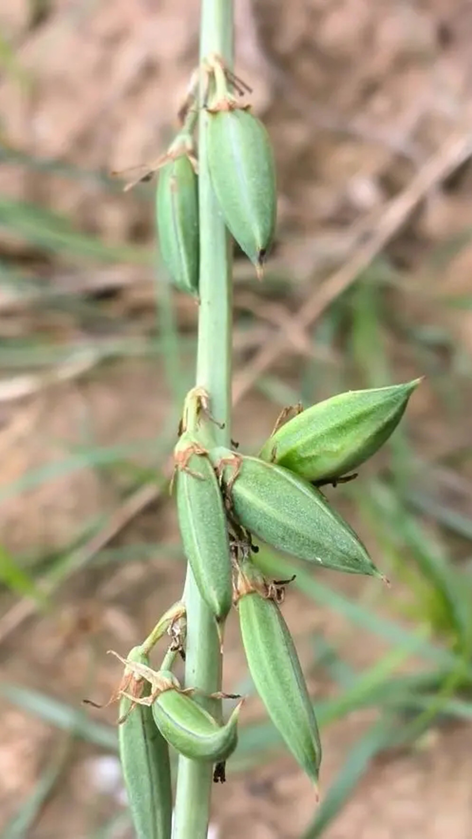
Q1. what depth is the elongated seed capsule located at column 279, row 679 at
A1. 0.120m

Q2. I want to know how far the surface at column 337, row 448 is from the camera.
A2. 0.121m

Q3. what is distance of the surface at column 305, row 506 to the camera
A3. 0.120m

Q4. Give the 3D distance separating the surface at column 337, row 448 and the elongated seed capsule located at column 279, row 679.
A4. 0.020m

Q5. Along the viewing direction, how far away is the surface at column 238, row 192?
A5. 0.128m

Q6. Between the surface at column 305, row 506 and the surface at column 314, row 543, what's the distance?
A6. 0.003m

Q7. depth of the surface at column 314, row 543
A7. 0.120m

